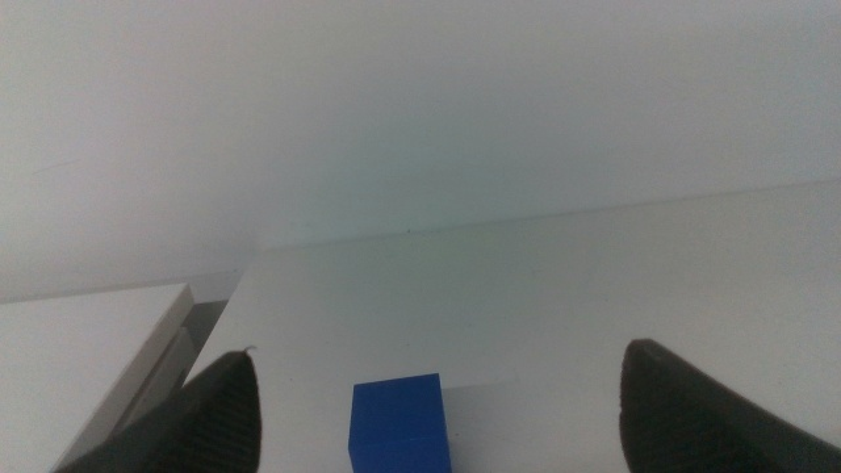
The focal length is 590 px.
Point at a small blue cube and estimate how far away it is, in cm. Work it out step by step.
Position in the image: (398, 422)
Edge pixels: (351, 423), (444, 423)
Size in pixels = 444 - 351 = 93 px
True size ~ 5.0 cm
Distance from the camera = focal length * true size / size in pixels = 590 * 5.0 / 93 = 31.7 cm
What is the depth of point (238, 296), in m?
0.578
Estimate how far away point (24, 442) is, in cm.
41.7
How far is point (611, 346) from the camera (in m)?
0.428
